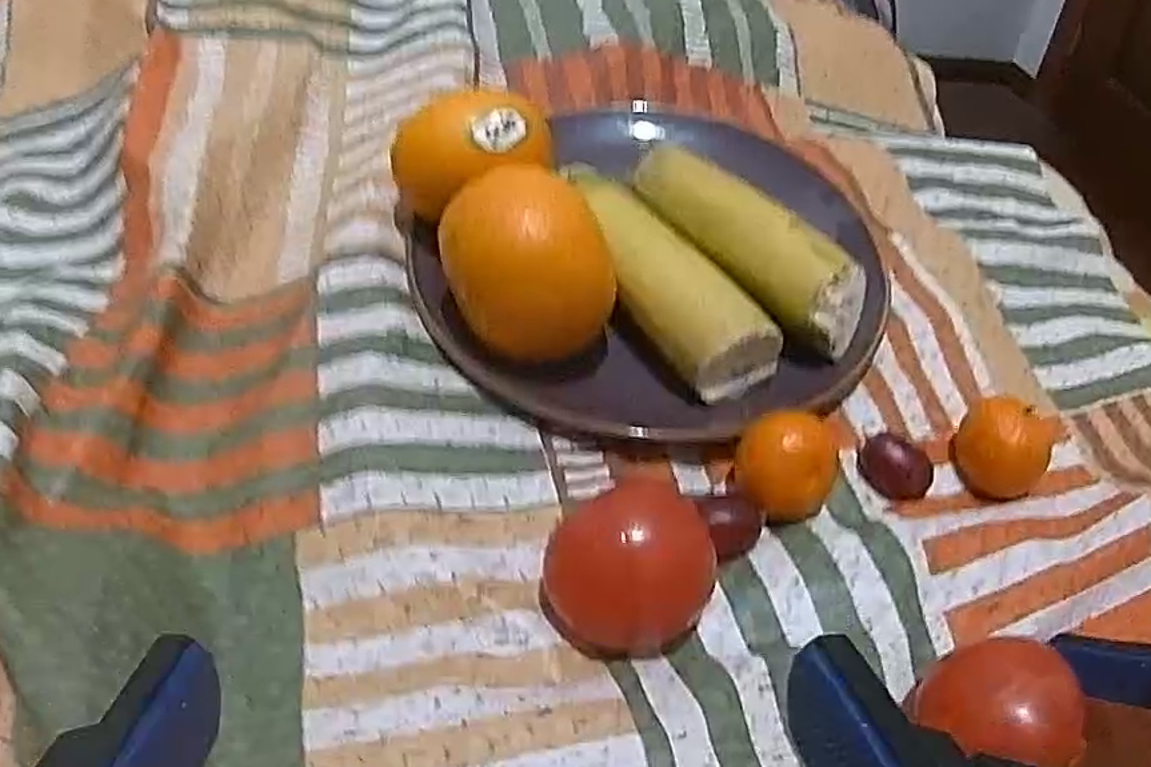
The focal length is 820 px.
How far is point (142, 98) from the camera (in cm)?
35.6
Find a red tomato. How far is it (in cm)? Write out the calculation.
Location: (634, 566)
Endpoints: (553, 614), (707, 530)
Size in the image = sqrt((707 - 553)^2 + (614 - 530)^2) = 175 px
True size: about 4.6 cm
Distance = focal length * true size / size in the image = 820 * 4.6 / 175 = 21.6 cm
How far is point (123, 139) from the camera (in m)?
0.341
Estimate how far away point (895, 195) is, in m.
0.372
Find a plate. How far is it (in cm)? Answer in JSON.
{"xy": [619, 391], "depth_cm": 28.2}
